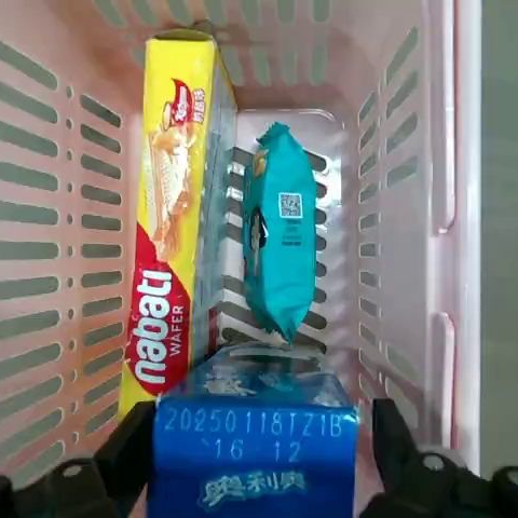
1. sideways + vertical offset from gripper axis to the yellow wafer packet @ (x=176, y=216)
Left: 45 mm / up: 70 mm
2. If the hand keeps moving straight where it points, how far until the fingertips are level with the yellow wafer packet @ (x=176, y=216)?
47 mm
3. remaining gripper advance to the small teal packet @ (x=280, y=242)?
93 mm
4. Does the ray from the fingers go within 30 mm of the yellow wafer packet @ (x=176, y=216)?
No
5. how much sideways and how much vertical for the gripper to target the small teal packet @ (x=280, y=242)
Right: 1 mm / up: 55 mm
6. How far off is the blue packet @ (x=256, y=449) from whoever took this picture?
117 mm
